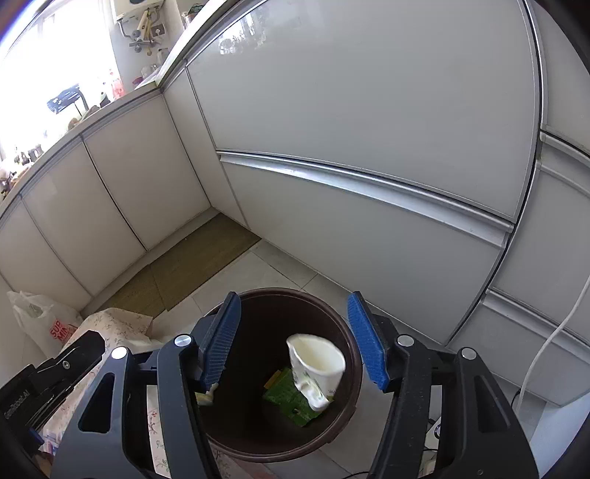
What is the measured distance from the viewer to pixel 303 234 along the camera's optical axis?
54.8cm

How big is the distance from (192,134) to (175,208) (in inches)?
15.59

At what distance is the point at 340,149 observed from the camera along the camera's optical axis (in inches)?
11.95

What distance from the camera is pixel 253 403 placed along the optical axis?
414mm

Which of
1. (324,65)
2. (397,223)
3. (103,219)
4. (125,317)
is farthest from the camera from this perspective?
(103,219)

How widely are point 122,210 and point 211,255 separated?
47.1 centimetres

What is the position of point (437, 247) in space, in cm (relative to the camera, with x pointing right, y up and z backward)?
(19.4, -1.1, -26.8)

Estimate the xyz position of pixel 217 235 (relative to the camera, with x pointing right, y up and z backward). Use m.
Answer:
(-0.363, 0.020, -1.027)

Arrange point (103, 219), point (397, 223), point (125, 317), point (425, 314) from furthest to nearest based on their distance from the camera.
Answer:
point (103, 219) → point (125, 317) → point (425, 314) → point (397, 223)

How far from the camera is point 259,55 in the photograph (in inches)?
10.99

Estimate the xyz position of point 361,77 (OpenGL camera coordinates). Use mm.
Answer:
(76, 185, -203)

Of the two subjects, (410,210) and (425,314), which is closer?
(410,210)

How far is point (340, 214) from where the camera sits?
15.52 inches

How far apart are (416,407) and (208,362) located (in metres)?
0.07

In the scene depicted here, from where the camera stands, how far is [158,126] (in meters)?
0.76

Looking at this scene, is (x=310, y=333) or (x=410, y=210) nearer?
(x=410, y=210)

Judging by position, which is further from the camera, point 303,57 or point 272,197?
point 272,197

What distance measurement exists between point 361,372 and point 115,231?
1.07 m

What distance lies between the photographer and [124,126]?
656 millimetres

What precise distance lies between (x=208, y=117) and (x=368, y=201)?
1.665ft

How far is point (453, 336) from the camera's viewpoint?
0.32 m

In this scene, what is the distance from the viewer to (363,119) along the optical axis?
243 mm

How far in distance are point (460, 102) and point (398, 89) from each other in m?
0.07
